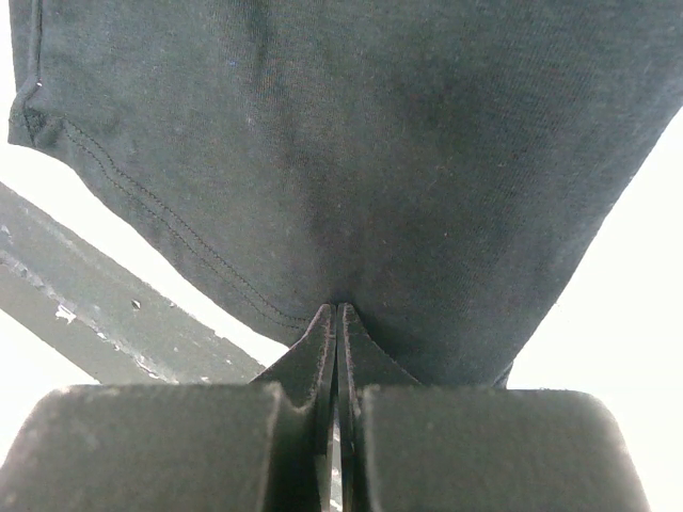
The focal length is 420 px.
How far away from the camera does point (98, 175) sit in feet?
0.561

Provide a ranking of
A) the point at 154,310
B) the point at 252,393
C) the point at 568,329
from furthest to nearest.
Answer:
the point at 154,310, the point at 568,329, the point at 252,393

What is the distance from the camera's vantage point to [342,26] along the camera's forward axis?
10.1 cm

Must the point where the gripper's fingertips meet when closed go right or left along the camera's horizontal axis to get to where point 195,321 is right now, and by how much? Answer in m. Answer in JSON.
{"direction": "left", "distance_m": 0.066}

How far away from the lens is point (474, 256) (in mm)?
112

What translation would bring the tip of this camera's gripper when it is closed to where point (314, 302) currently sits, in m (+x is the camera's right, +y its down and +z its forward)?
(-0.008, -0.004, 0.001)

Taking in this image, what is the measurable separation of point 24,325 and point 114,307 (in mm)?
113

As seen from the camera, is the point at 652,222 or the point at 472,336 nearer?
the point at 652,222

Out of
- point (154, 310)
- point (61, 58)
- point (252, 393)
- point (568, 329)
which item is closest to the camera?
point (252, 393)

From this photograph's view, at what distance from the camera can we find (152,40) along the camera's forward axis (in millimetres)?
132

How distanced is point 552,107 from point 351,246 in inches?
2.60

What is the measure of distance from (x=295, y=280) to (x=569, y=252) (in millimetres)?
86

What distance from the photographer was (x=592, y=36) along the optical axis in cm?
7.8

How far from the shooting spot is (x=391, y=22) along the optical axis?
0.095 metres

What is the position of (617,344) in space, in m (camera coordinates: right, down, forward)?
(0.078, 0.024, 0.118)

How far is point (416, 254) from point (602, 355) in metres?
0.062

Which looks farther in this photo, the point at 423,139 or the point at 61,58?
the point at 61,58

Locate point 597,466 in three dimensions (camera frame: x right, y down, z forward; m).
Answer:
(0.019, 0.015, 0.031)

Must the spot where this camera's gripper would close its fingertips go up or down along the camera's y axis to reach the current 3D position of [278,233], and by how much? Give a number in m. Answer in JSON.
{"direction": "up", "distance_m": 0.028}

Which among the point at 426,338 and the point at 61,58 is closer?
the point at 426,338

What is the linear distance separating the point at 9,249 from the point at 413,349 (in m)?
0.236

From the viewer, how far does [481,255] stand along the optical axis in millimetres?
111

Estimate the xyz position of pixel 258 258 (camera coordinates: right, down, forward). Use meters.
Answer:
(-0.030, -0.001, 0.153)

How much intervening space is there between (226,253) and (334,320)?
0.057 meters

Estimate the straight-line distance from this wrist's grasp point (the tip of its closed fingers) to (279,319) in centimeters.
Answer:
2.8

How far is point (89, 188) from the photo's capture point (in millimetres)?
177

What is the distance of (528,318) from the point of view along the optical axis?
0.117 metres
